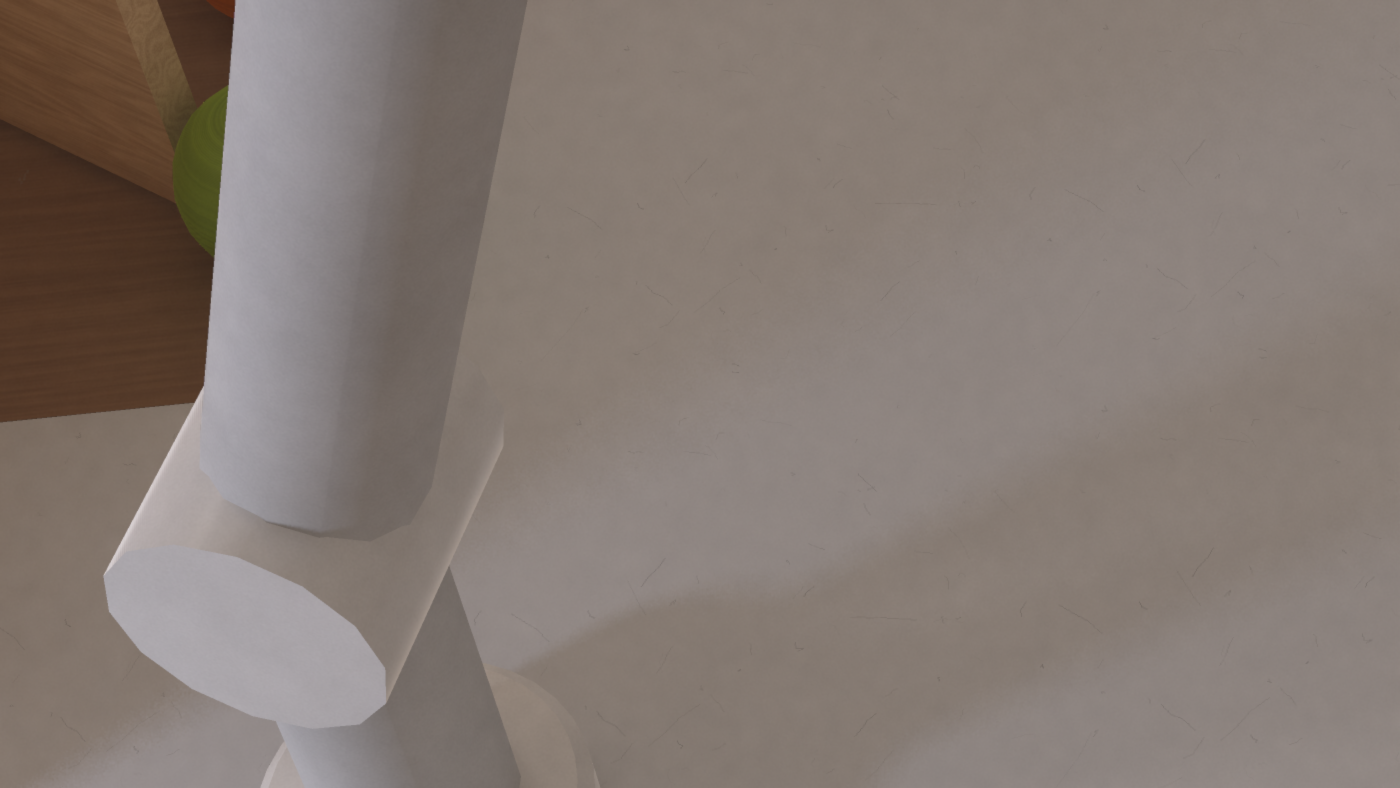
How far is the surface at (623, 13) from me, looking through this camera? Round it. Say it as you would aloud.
One hundred ten centimetres
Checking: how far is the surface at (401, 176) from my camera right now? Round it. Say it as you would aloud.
Sixty-two centimetres
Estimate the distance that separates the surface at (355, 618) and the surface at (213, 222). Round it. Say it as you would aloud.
Thirty centimetres
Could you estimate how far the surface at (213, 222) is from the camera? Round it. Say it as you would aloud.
One hundred one centimetres
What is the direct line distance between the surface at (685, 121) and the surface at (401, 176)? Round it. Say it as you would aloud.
Forty-four centimetres
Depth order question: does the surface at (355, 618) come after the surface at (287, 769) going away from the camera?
No
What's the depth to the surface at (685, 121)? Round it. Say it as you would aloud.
One hundred six centimetres
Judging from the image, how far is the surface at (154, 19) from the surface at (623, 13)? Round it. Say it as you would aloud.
Seventeen centimetres
